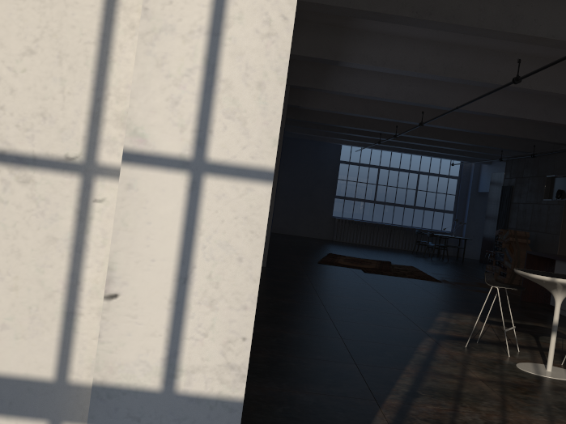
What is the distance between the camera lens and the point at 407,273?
53.1 ft

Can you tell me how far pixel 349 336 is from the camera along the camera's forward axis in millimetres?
7508

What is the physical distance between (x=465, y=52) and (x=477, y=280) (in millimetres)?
7685

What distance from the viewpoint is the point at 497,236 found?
1837 centimetres

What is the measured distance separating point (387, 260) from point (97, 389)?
18.3 metres

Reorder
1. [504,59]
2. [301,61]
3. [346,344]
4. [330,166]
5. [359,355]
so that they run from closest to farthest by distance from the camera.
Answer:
1. [359,355]
2. [346,344]
3. [504,59]
4. [301,61]
5. [330,166]

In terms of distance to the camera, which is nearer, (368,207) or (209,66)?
(209,66)

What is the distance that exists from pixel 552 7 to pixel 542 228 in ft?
34.0

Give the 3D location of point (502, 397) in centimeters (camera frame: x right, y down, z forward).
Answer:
(175, 148, 566)

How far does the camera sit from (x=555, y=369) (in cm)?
708

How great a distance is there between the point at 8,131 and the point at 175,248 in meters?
0.59

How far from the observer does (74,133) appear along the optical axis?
2039mm

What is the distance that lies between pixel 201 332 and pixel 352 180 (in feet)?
82.2

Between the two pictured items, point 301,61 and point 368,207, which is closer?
point 301,61

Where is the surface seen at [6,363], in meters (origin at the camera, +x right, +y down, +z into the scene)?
(-0.77, 0.43, 2.05)

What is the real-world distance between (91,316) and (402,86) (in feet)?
39.7

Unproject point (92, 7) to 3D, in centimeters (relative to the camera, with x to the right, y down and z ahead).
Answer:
(-53, -57, 203)

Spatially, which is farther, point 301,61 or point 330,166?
point 330,166

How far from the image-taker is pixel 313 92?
16.4 m

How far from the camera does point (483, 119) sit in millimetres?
16489

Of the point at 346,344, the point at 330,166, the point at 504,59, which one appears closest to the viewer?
the point at 346,344

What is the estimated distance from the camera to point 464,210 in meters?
26.8

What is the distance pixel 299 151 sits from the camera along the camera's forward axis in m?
26.6
